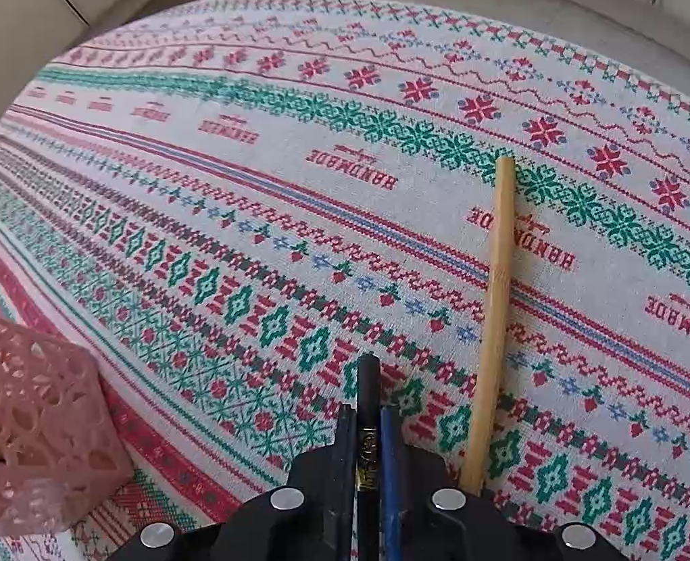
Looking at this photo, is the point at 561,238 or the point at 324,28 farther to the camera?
the point at 324,28

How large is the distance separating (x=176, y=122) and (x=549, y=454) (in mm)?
230

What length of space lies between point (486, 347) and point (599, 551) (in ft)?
0.237

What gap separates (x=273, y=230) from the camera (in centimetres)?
16.0

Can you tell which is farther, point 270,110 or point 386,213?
point 270,110

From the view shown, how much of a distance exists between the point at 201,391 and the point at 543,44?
21.7 centimetres

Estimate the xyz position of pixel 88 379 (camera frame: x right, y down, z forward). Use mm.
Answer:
(-113, 40, 153)

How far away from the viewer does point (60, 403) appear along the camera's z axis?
12.8 cm

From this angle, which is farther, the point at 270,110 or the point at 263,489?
the point at 270,110

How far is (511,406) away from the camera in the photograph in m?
0.116

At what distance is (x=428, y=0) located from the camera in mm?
575

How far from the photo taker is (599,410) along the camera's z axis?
0.350 ft

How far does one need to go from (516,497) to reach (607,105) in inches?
6.31

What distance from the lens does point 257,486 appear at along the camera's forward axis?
12.7cm

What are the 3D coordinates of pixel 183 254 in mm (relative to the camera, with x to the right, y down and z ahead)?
(-69, -12, 169)

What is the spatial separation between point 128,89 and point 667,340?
0.325m

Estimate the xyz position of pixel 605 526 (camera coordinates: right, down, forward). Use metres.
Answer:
(0.080, 0.075, 0.093)

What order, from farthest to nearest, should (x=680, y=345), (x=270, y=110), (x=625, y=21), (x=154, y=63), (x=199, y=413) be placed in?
1. (x=625, y=21)
2. (x=154, y=63)
3. (x=270, y=110)
4. (x=199, y=413)
5. (x=680, y=345)

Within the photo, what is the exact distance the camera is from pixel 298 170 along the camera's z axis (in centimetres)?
16.8

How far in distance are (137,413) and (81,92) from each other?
272mm

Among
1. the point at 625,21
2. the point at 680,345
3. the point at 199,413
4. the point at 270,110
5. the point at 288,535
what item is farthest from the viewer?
the point at 625,21

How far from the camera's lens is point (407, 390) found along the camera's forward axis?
126mm

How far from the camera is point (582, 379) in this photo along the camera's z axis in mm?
112
